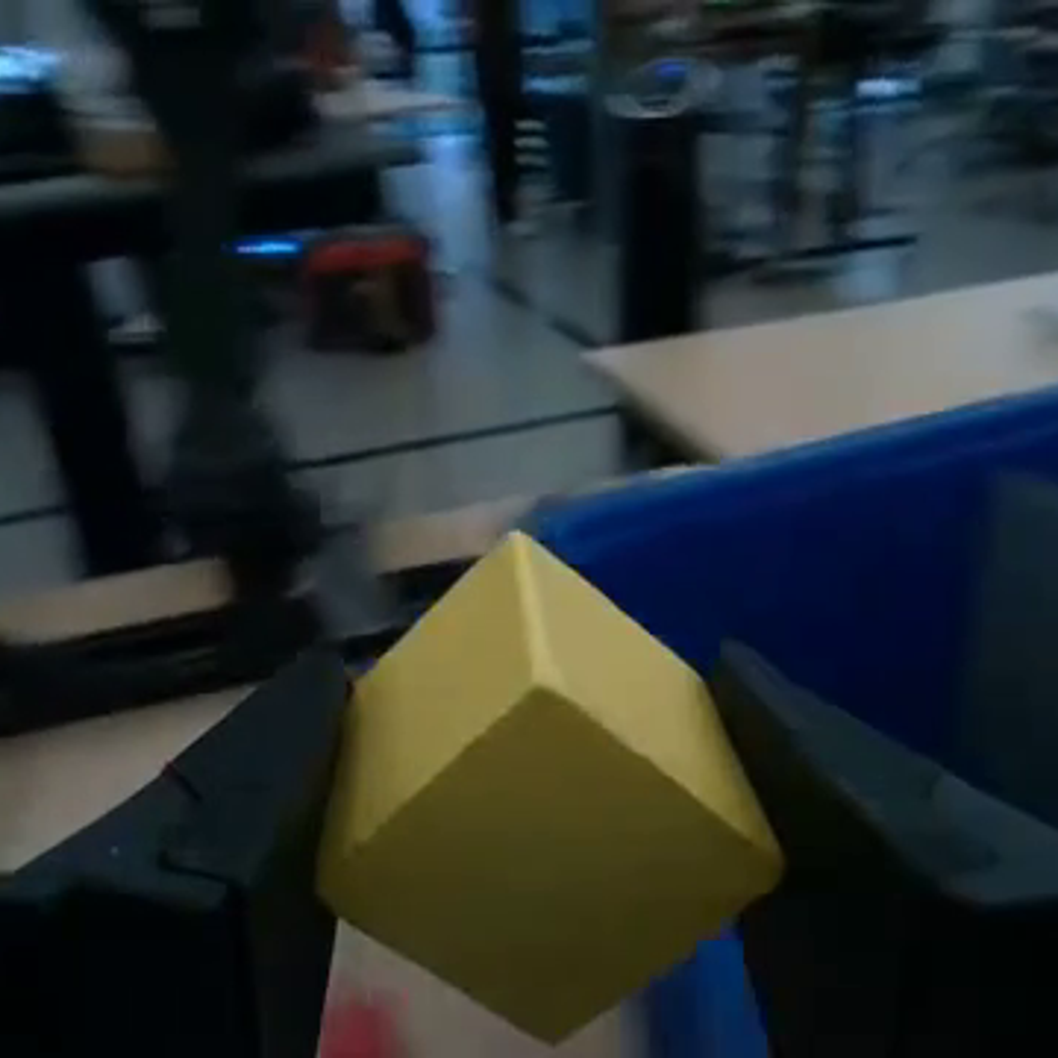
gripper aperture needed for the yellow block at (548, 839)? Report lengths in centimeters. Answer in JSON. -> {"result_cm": 4.1}
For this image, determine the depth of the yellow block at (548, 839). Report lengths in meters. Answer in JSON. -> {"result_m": 0.082}
